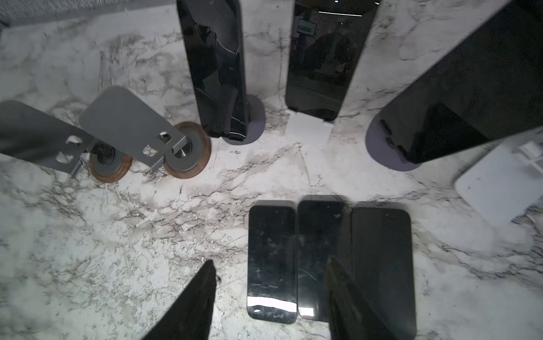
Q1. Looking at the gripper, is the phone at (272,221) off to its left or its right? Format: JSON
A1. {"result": "right"}

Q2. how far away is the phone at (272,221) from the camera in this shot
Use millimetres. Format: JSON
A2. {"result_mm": 278}

